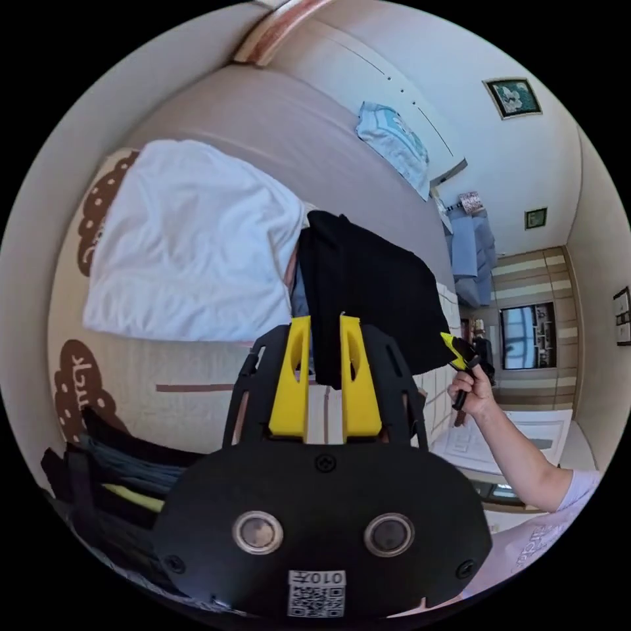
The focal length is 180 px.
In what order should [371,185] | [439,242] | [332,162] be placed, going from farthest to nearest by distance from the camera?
1. [439,242]
2. [371,185]
3. [332,162]

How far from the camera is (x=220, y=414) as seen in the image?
19.9cm

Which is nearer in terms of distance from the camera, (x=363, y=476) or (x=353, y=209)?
(x=363, y=476)

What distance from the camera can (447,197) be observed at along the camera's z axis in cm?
115.5

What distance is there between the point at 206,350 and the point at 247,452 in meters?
0.19

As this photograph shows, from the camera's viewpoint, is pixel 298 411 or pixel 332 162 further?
pixel 332 162

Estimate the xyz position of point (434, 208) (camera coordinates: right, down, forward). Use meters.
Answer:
(0.758, -0.743, 0.934)

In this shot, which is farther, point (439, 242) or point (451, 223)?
point (451, 223)

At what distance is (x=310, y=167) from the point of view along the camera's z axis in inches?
13.74

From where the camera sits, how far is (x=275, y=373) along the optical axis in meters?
0.08

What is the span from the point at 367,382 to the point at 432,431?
30.57 inches

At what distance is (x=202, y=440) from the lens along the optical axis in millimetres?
179

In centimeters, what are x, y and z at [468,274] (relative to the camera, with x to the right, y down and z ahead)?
(125.8, -39.6, 120.8)

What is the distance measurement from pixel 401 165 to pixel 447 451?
256.5cm

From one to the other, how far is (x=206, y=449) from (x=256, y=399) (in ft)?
0.69

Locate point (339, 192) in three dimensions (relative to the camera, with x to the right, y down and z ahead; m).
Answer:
(0.051, -0.324, 0.396)

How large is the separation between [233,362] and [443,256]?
110.3cm

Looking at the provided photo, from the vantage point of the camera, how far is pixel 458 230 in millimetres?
1263

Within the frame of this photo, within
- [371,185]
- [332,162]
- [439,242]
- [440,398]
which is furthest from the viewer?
[439,242]

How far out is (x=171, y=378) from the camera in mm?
171

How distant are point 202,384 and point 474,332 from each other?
2.44 m

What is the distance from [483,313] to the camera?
218.1 centimetres

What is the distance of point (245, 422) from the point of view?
2.43 inches
